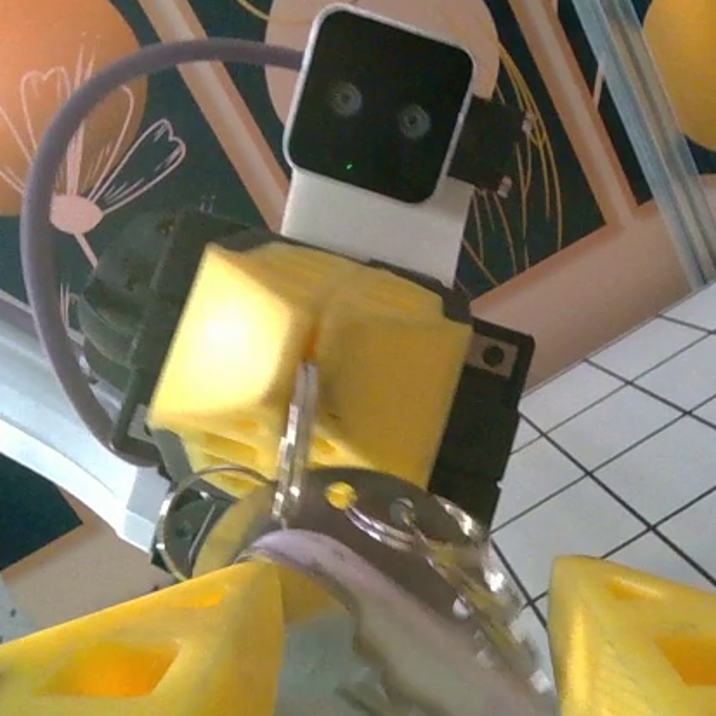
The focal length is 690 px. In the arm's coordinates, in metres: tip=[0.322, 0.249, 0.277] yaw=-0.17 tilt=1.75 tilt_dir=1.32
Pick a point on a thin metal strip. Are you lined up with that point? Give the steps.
Thin metal strip: at (300, 422)
Spot straight below the gripper: (441, 641)
Error right in the image ≈ -0.006 m
Error up in the image ≈ 0.010 m
Image right, in the arm's axes = (cos(yaw), sin(yaw)) = (cos(-0.17), sin(-0.17)) = (0.986, -0.169)
Image up, in the arm's axes = (-sin(yaw), cos(yaw)) = (0.169, 0.986)
Move = error right × image right + error up × image up = -0.006 × (0.986, -0.169) + 0.010 × (0.169, 0.986) = (-0.004, 0.011) m
Goal = tip + move = (0.322, 0.249) + (-0.004, 0.011) = (0.318, 0.260) m
Length of the move = √((-0.004)² + 0.011²) = 0.012 m
Lined up (within 0.02 m)? 0.012 < 0.02, so yes
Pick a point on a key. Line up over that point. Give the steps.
Key: at (352, 585)
Spot straight below the gripper: (441, 641)
Error right in the image ≈ -0.007 m
Error up in the image ≈ 0.001 m
Image right, in the arm's axes = (cos(yaw), sin(yaw)) = (cos(-0.17), sin(-0.17)) = (0.986, -0.169)
Image up, in the arm's axes = (-sin(yaw), cos(yaw)) = (0.169, 0.986)
Move = error right × image right + error up × image up = -0.007 × (0.986, -0.169) + 0.001 × (0.169, 0.986) = (-0.007, 0.002) m
Goal = tip + move = (0.322, 0.249) + (-0.007, 0.002) = (0.315, 0.251) m
Length of the move = √((-0.007)² + 0.002²) = 0.007 m
Lined up already (within 0.02 m)? 0.007 < 0.02, so yes
